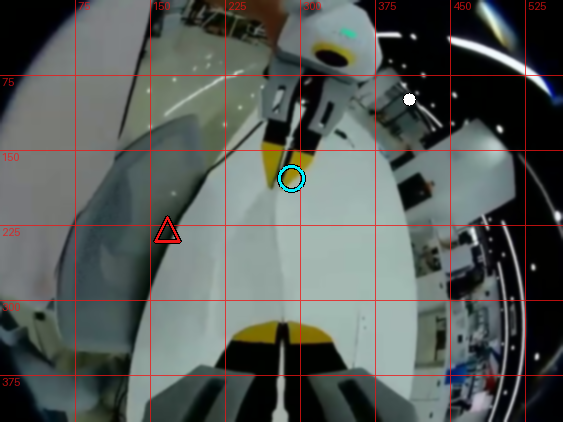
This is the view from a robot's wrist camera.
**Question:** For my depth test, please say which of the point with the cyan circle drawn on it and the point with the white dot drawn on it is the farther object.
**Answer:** the point with the white dot drawn on it

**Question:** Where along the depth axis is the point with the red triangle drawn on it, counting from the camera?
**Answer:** 0.348 m

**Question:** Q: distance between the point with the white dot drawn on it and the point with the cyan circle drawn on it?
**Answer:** 6.793 m

